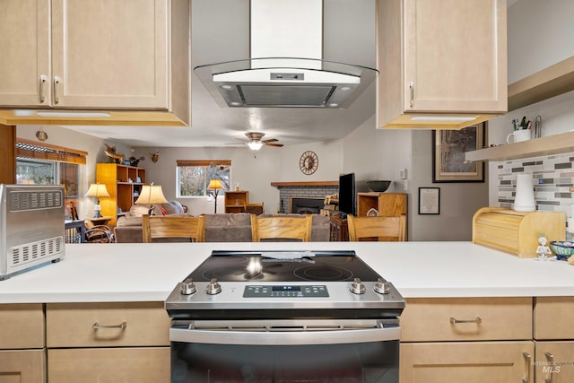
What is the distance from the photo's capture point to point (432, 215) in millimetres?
3693

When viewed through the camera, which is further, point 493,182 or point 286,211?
point 286,211

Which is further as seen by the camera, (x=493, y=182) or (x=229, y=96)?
(x=493, y=182)

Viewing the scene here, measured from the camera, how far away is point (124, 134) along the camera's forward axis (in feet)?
19.8

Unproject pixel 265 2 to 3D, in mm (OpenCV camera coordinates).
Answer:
(-104, -896, 1414)

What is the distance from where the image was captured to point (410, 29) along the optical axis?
1.25m

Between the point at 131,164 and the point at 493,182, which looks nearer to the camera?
the point at 493,182

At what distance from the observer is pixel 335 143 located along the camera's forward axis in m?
6.55

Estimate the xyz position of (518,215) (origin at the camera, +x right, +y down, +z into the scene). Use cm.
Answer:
(108, 11, 139)

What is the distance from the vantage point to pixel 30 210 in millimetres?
1141

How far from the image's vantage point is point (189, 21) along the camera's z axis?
1.49m

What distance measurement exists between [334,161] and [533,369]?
5777mm

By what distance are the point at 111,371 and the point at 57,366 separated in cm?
17

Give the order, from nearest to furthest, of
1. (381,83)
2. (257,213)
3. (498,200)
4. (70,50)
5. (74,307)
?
(74,307), (70,50), (381,83), (498,200), (257,213)

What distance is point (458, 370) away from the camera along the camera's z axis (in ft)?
3.22

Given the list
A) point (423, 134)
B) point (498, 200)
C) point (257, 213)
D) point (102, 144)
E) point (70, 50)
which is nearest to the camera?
point (70, 50)

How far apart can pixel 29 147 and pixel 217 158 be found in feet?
13.3

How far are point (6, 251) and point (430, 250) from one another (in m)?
1.76

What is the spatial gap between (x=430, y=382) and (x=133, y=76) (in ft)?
5.20

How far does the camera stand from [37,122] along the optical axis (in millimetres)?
1467

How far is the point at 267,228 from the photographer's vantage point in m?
1.80

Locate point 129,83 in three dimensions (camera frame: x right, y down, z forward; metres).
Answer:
(-0.65, -0.45, 1.24)

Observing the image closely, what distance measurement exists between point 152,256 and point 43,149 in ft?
15.3
